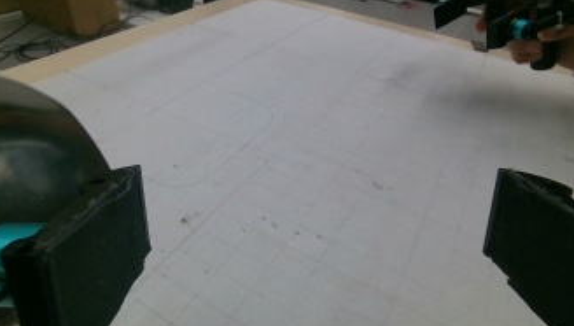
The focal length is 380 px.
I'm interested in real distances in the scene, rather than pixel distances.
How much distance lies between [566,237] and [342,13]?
71.2 centimetres

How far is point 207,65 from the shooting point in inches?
17.29

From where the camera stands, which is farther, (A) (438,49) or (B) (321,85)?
(A) (438,49)

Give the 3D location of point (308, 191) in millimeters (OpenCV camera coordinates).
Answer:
(16, 21, 281)

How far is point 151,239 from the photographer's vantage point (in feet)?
0.758

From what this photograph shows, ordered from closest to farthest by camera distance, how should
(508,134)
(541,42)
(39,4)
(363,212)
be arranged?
(363,212) → (508,134) → (541,42) → (39,4)

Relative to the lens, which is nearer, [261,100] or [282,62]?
[261,100]

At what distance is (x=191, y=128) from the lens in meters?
0.332

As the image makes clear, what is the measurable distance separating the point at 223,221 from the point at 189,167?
2.47 inches

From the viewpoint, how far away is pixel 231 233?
24.1 cm

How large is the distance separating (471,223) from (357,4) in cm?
318.3

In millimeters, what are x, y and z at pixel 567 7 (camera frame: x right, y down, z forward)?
(264, -146, 361)

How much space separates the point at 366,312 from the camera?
0.678 feet

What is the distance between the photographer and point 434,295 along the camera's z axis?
0.220 metres

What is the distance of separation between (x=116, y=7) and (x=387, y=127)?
2.235 m

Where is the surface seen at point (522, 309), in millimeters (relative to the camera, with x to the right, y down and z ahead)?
(135, 84, 219)

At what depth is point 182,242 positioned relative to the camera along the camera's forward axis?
231 millimetres

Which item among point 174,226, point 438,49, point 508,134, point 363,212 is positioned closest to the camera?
point 174,226

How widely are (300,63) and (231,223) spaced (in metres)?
0.279

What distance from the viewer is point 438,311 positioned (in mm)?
212

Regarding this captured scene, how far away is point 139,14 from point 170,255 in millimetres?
2418

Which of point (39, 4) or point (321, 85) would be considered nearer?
point (321, 85)

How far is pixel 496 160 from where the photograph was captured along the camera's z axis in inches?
13.46
